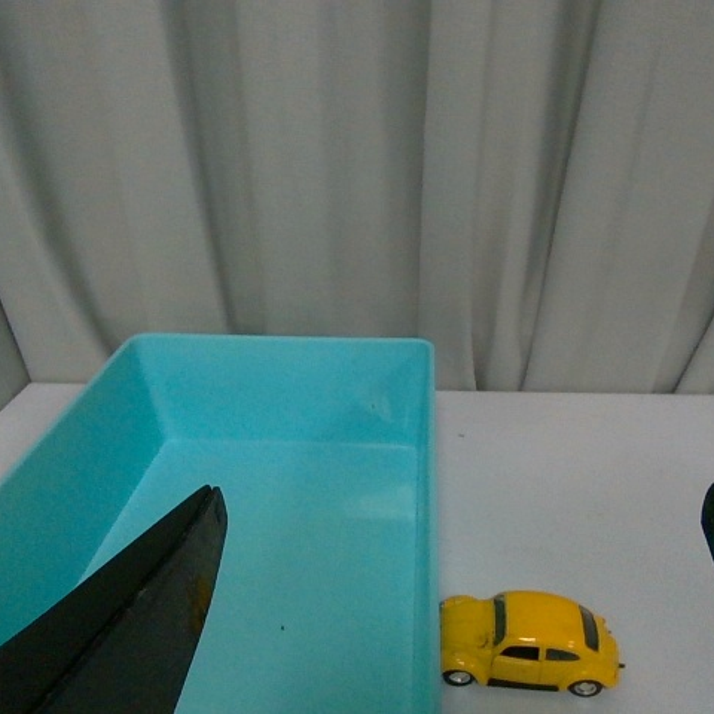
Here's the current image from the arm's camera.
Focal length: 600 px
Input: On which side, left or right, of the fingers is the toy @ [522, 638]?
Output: right
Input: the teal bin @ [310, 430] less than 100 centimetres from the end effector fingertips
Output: yep
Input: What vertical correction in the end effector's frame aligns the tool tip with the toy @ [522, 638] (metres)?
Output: 0.210 down
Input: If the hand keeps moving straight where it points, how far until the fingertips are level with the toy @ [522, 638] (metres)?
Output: 0.120
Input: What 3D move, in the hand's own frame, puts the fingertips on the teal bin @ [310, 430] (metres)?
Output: 0.084 to the left / 0.226 down / 0.326 forward
